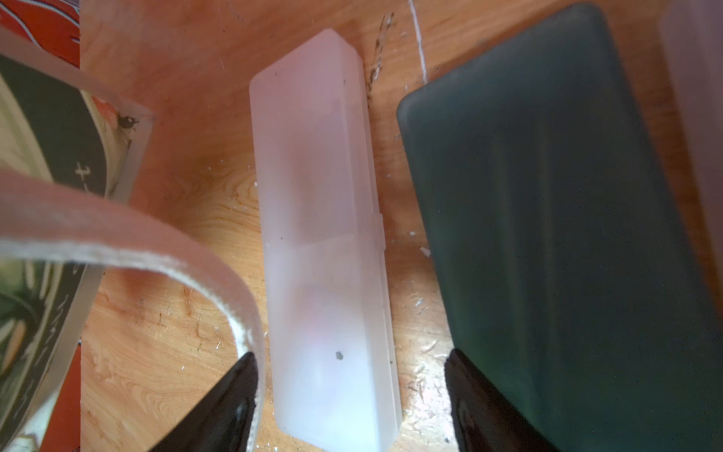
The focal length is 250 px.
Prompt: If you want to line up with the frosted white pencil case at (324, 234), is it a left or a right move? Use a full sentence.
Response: The side of the gripper that the frosted white pencil case at (324, 234) is on is the left.

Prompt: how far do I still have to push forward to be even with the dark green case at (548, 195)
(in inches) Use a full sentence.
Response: The approach depth from the fingertips to the dark green case at (548, 195) is about 1.0 inches.

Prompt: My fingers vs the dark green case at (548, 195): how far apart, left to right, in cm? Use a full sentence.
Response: Seen from the wrist camera, the dark green case at (548, 195) is offset from the fingertips by 7.0 centimeters right.

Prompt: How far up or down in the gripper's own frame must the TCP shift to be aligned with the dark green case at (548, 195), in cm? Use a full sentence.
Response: The gripper's vertical error to the dark green case at (548, 195), expressed in its own frame, is 5.4 centimeters up.

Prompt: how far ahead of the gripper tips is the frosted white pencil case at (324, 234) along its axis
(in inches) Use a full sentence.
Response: The forward offset of the frosted white pencil case at (324, 234) from the gripper's fingertips along the gripper's axis is 1.8 inches.

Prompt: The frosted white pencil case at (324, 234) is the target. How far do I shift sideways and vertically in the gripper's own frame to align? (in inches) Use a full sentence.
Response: The sideways and vertical offset from the gripper's axis to the frosted white pencil case at (324, 234) is 0.6 inches left and 1.1 inches up.

